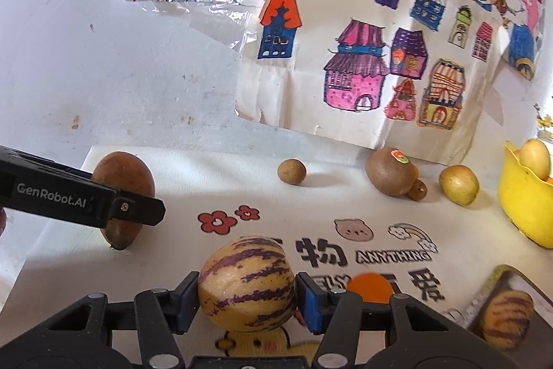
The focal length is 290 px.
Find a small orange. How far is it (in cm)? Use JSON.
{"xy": [372, 287], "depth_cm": 16.4}
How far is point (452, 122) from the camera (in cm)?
32.4
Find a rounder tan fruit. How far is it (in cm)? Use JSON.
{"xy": [460, 184], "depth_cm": 31.0}
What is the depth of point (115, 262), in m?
0.18
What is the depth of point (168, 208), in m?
0.24
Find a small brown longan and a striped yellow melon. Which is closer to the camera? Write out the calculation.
Small brown longan: pixel (291, 171), depth ≈ 29.1 cm
Striped yellow melon: pixel (246, 283), depth ≈ 11.1 cm
Depths: 11.1 < 29.1
Closer to the camera: striped yellow melon
